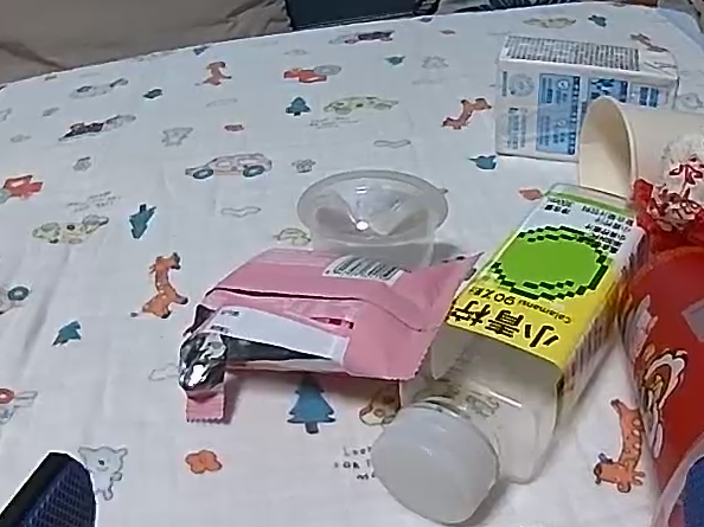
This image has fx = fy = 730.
[INFO] the plastic bottle near (525, 333) width across (mm): 53
[INFO] real distance the pink packet near (295, 310) to the plastic bottle near (525, 333) (mm): 85
